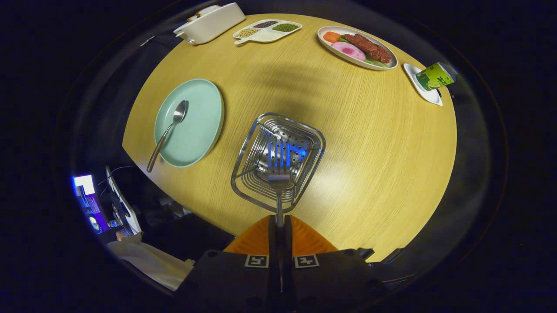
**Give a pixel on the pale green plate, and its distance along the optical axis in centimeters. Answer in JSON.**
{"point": [191, 124], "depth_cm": 24.4}

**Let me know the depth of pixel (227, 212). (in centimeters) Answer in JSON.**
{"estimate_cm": 24.7}

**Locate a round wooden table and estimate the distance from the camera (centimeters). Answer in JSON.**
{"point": [348, 152], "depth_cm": 21.8}

